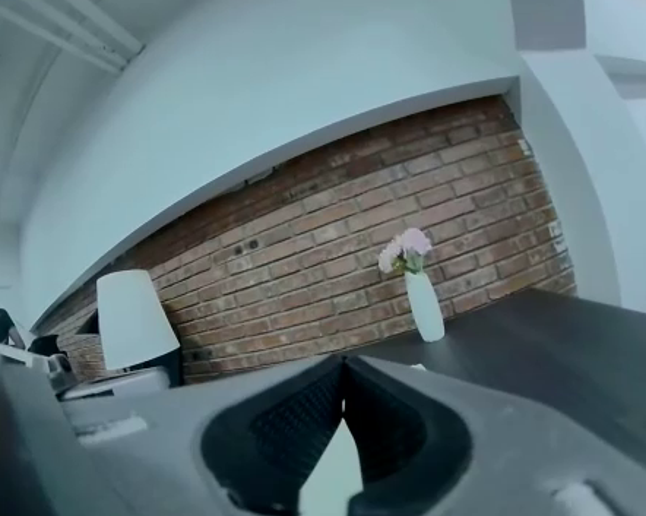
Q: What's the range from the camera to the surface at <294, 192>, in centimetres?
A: 78
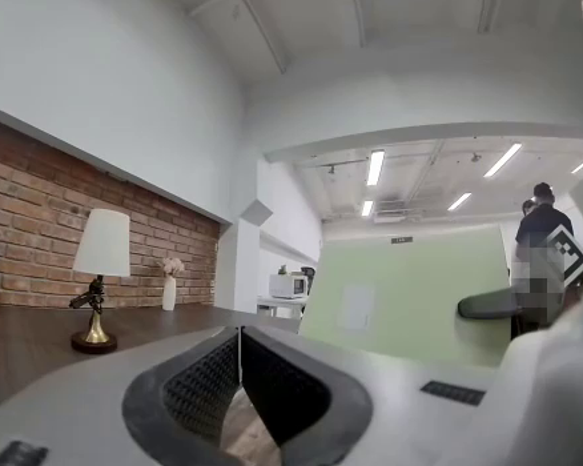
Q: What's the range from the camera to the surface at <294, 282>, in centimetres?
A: 221
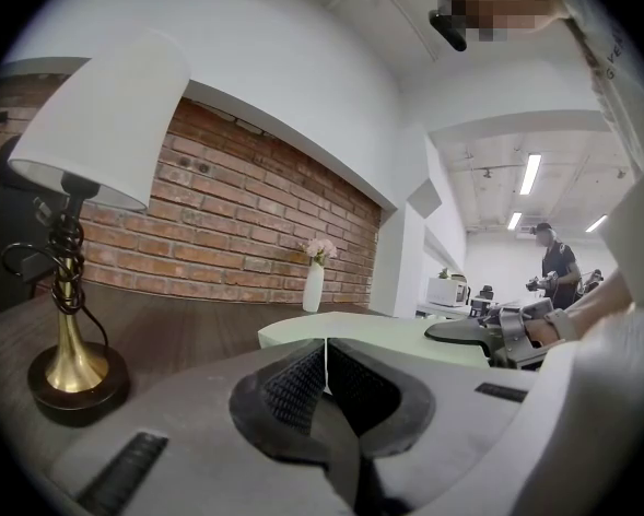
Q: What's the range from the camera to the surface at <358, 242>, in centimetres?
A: 102
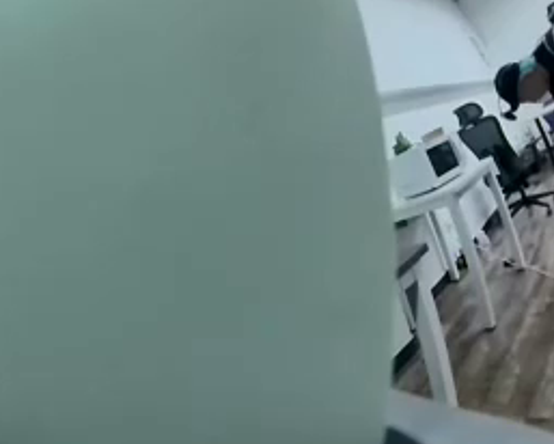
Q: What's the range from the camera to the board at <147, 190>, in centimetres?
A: 5
